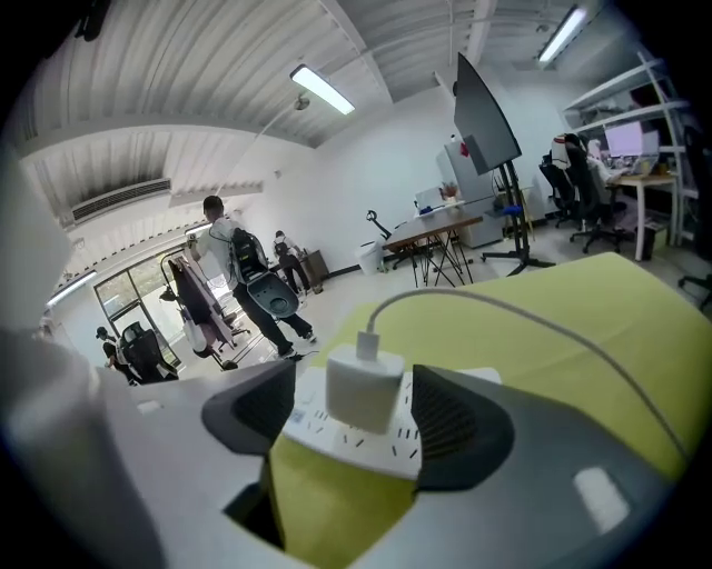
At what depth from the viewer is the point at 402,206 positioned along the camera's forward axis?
2791 millimetres

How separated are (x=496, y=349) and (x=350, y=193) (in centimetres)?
338.3

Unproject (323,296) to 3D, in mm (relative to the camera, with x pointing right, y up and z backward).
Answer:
(-602, -272, -3089)

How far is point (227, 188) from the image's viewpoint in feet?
9.257

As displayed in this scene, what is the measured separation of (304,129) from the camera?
228.0 centimetres

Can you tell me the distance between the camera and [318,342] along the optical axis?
1.737 meters

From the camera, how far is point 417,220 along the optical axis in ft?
5.032

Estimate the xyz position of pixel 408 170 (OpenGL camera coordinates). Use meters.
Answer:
(0.909, 1.895, -2.485)

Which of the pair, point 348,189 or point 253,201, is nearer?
point 348,189

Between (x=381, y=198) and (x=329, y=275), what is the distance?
6.831 ft

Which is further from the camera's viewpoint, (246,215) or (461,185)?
(246,215)

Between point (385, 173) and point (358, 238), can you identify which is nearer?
point (385, 173)

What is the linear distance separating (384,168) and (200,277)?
10.277ft

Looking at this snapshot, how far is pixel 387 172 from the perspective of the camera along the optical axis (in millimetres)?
2627

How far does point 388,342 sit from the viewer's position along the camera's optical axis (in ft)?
0.794

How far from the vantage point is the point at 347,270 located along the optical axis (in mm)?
3764

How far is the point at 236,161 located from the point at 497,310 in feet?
12.042

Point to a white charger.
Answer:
(362,389)
